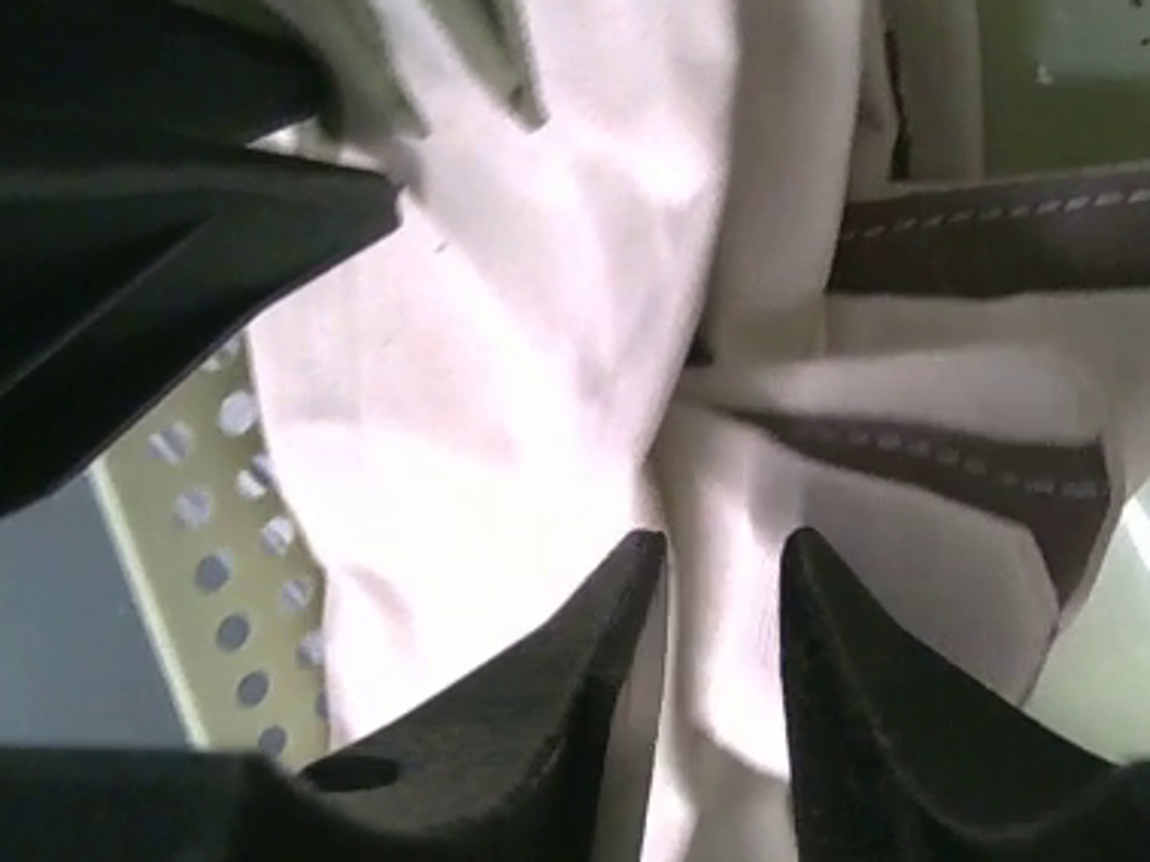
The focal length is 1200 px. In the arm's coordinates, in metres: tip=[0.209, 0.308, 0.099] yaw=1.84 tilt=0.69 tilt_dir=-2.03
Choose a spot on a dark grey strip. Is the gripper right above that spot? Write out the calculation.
Dark grey strip: pixel (1051, 490)
Going straight down, the gripper lands at: (761, 525)
Gap right in the image ≈ 0.035 m
Gap up in the image ≈ 0.012 m
Image right, in the arm's axes = (cos(yaw), sin(yaw)) = (cos(1.84), sin(1.84)) = (-0.266, 0.964)
Image up, in the arm's axes = (-sin(yaw), cos(yaw)) = (-0.964, -0.266)
Move = gap right * image right + gap up * image up = 0.035 * (-0.266, 0.964) + 0.012 * (-0.964, -0.266) = (-0.021, 0.031) m
Goal = tip + move = (0.209, 0.308) + (-0.021, 0.031) = (0.188, 0.339) m
Length of the move = sqrt((-0.021)^2 + 0.031^2) = 0.037 m
Lined up (within 0.02 m)? 0.037 >= 0.02, so no
